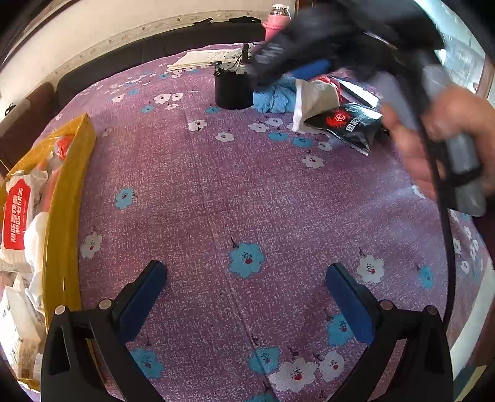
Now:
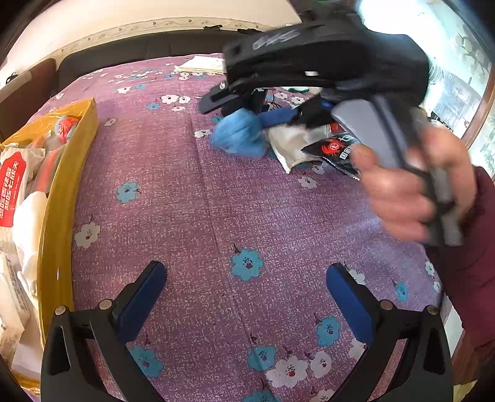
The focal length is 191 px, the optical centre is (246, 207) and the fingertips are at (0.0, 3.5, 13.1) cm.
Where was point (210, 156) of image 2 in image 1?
[206, 149]
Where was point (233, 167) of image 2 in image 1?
[229, 157]
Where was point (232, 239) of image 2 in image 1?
[230, 234]
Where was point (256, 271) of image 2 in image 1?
[257, 265]
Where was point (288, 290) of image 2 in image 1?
[294, 285]
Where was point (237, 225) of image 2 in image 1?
[234, 217]
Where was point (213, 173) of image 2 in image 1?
[208, 165]
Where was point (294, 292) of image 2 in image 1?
[300, 287]
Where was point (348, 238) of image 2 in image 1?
[363, 219]
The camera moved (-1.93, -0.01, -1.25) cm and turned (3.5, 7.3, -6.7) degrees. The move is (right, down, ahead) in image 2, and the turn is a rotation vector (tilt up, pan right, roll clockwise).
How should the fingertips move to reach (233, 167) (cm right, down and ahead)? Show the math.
Match in image 1: (229, 157)
Lens distortion: small
With the camera's turn undone = (229, 157) rotated by (-3.5, -7.3, 6.7) degrees = (210, 165)
Shift in x = 210 - 233 = -23 px
Pixels from centre = 210 - 246 = -36 px
Depth = (focal length * move right - pixels from centre * move ahead) / shift = (191 * (-1.93) - (-36) * (-1.25)) / (-23) = (-368.63 - 45) / (-23) = -413.63 / (-23) = 18.0 cm
Right of the camera ≈ -1.3 cm
Down from the camera ≈ -3.9 cm
From the fingertips = (right, down, depth) - fingertips = (-1.3, -3.9, 18.0) - (0.0, 3.5, 13.1) = (-1.3, -7.4, 4.9) cm
If I closed now, would that point be between the fingertips? no
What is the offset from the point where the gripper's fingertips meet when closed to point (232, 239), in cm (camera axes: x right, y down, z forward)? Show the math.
Match in image 1: (230, 234)
Lens distortion: small
With the camera's turn undone = (230, 234) rotated by (-3.5, -7.3, 6.7) degrees = (201, 243)
Shift in x = 201 - 232 = -31 px
Pixels from centre = 201 - 246 = -45 px
Depth = (focal length * move right - pixels from centre * move ahead) / shift = (191 * (-1.93) - (-45) * (-1.25)) / (-31) = (-368.63 - 56.25) / (-31) = -424.88 / (-31) = 13.7 cm
Right of the camera = (x - centre x) * depth / focal length = (232 - 246) * 13.7 / 191 = -1.0 cm
Down from the camera = (y - centre y) * depth / focal length = (239 - 207) * 13.7 / 191 = 2.3 cm
From the fingertips = (right, down, depth) - fingertips = (-1.0, 2.3, 13.7) - (0.0, 3.5, 13.1) = (-1.0, -1.2, 0.6) cm
If I closed now, would that point be between the fingertips? maybe
